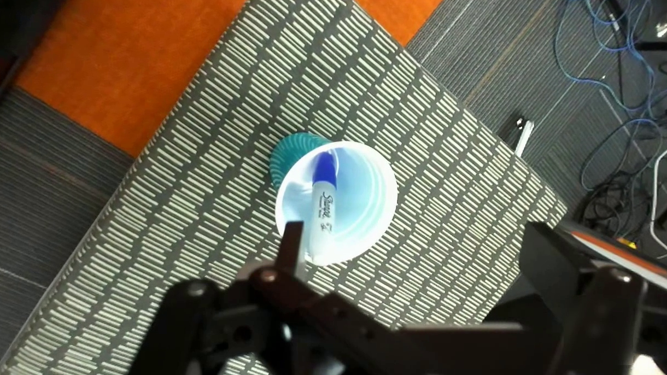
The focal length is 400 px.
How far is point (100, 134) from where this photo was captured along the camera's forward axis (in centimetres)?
80.1

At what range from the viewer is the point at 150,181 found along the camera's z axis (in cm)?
36.4

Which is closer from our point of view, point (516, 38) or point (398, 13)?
point (398, 13)

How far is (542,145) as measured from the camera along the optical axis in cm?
127.0

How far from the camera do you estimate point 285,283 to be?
0.11m

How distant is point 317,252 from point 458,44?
933 millimetres

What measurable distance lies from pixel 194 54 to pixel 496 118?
33.14 inches

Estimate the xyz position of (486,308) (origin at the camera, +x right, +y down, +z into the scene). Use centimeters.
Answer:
(20.9, 16.5, 54.8)

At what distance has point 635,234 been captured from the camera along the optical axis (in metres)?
1.54

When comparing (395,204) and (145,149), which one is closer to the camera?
(395,204)

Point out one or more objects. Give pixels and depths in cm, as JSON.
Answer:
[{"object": "marker", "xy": [323, 209], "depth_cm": 32.3}]

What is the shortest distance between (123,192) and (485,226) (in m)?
0.41

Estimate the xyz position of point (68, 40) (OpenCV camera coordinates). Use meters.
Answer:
(-0.483, -0.268, 0.738)

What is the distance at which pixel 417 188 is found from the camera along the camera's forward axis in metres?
0.45

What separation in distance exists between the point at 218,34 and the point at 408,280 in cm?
62.2

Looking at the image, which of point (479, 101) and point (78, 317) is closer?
point (78, 317)

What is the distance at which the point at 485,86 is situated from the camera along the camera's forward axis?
112.6 centimetres

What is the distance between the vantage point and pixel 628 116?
135.0 centimetres
